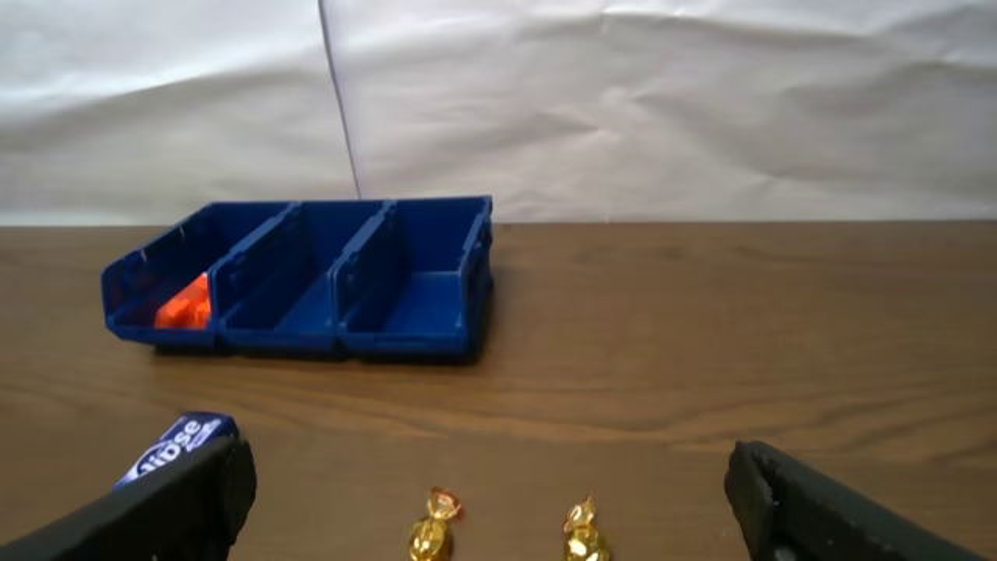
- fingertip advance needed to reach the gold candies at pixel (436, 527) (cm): 10
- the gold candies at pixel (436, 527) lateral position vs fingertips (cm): 3 to the left
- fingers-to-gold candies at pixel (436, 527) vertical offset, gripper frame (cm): 16 down
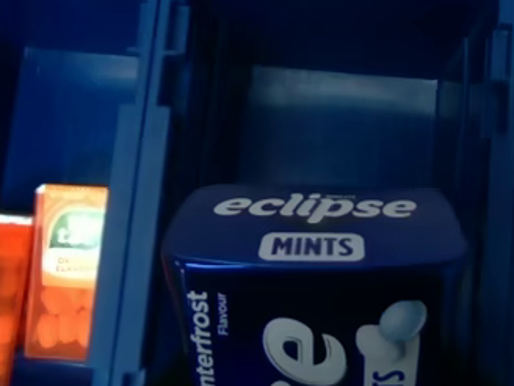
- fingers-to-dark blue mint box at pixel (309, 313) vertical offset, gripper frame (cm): 3 up
